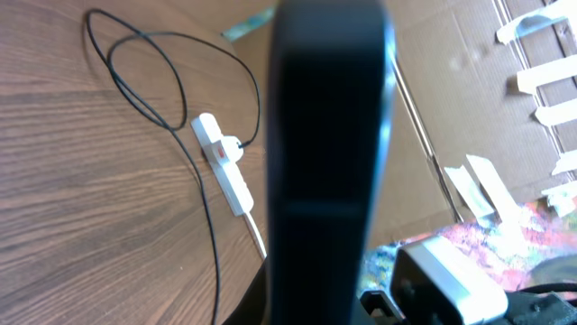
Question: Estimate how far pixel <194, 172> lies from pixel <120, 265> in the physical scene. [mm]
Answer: Around 212 mm, point to point.

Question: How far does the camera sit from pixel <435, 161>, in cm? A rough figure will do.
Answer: Pixel <435, 161> sits about 86 cm away.

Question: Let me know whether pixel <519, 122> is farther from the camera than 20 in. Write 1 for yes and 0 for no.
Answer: 1

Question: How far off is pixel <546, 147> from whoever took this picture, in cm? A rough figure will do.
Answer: I'd estimate 79 cm.

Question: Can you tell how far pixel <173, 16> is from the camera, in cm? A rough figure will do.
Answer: The camera is 65 cm from pixel <173, 16>.

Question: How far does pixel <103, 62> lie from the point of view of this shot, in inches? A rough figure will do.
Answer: Depth: 16 in.

